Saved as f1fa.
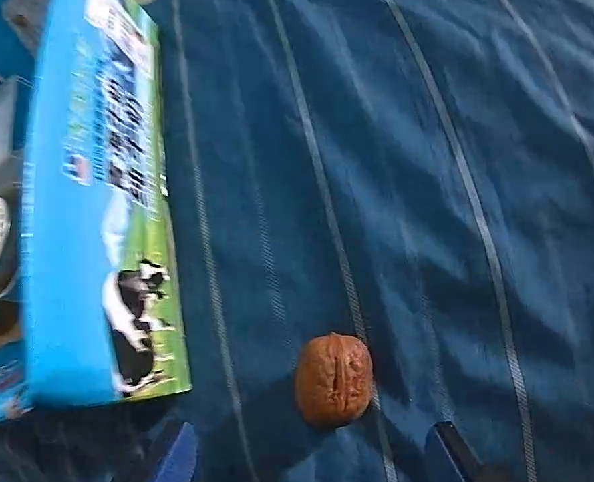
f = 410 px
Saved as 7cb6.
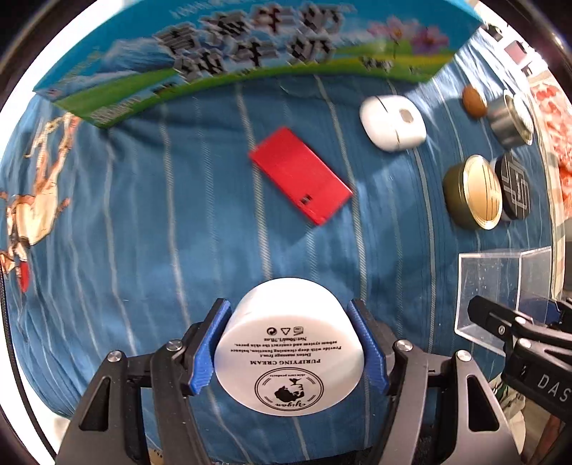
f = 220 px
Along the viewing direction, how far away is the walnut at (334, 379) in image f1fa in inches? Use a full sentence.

The range from the camera to the walnut at (334, 379) in image f1fa is 6.5 inches.

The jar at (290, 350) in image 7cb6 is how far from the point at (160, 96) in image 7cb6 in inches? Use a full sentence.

The jar at (290, 350) in image 7cb6 lies at a distance from the point at (160, 96) in image 7cb6 of about 8.5 inches.

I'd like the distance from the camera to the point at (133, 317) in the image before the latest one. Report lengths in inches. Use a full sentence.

Looking through the camera, the point at (133, 317) in the image before the latest one is about 6.9 inches away.

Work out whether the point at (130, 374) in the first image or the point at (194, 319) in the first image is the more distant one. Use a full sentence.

Of the point at (130, 374) in the first image and the point at (194, 319) in the first image, the camera is farther from the point at (194, 319) in the first image.

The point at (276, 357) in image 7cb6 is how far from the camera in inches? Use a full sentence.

The z-distance from the camera to the point at (276, 357) in image 7cb6 is 3.1 inches.

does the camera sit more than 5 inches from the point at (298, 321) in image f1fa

yes

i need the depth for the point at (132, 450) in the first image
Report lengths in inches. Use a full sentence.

Along the camera's viewing axis, the point at (132, 450) in the first image is 8.2 inches out.

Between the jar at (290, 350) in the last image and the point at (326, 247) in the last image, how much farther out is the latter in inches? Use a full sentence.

With the jar at (290, 350) in the last image set to zero depth, the point at (326, 247) in the last image sits at 3.4 inches.

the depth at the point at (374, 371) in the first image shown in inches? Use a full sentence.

The estimated depth of the point at (374, 371) in the first image shown from the camera is 7.4 inches.

